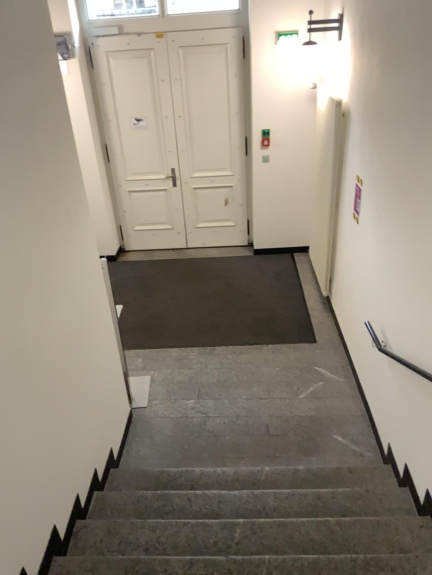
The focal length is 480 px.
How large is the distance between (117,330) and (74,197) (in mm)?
1293

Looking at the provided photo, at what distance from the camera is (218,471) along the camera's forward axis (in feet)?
10.5

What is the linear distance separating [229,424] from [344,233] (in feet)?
6.92

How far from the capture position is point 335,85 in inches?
176

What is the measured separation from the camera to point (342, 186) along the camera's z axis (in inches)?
183

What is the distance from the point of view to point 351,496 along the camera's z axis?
2855mm

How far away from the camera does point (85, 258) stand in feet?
9.43

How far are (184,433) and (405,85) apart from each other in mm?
2864

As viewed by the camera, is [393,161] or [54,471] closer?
[54,471]

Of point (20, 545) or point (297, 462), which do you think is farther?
point (297, 462)

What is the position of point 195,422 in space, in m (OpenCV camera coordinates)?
(-0.16, 1.15, 3.88)

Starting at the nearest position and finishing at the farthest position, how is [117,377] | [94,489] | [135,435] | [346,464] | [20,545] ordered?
[20,545] → [94,489] → [346,464] → [117,377] → [135,435]

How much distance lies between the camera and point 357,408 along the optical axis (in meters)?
3.89

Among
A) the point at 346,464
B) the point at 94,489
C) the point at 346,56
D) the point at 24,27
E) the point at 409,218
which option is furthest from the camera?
the point at 346,56

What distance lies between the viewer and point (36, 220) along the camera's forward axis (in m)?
2.15

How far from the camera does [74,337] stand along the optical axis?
2619 millimetres

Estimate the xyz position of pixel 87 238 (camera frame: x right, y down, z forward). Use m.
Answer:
(-0.78, -0.27, 2.94)

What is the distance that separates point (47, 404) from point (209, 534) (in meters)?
1.11

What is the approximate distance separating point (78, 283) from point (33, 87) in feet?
3.43

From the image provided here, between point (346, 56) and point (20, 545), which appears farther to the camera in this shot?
point (346, 56)

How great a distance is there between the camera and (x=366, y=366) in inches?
144

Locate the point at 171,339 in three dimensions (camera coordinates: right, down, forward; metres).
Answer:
(-0.45, 0.59, 4.88)

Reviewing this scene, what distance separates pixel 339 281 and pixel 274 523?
9.09 ft
